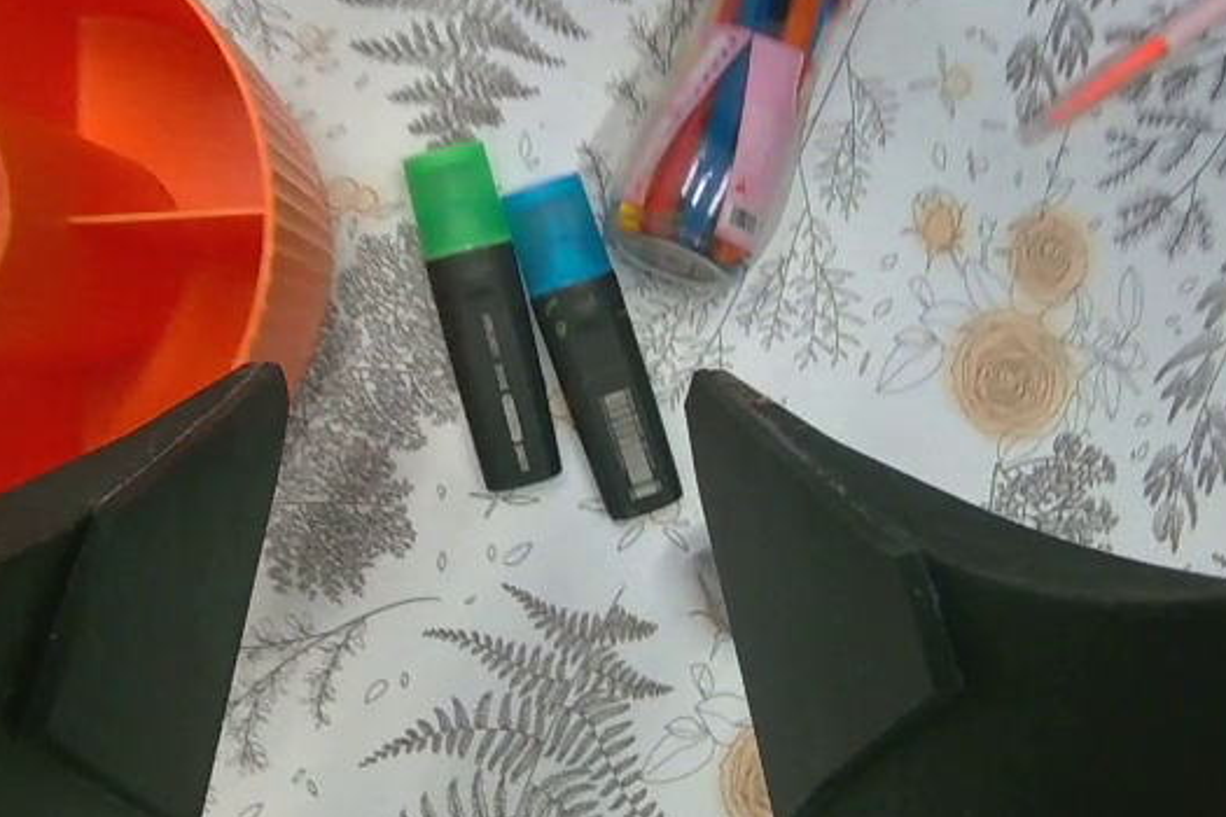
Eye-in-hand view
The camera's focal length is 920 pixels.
the blue-capped marker distance from lens: 0.276m
gripper opening for the blue-capped marker: 0.025m
longest side of the blue-capped marker: 0.104m
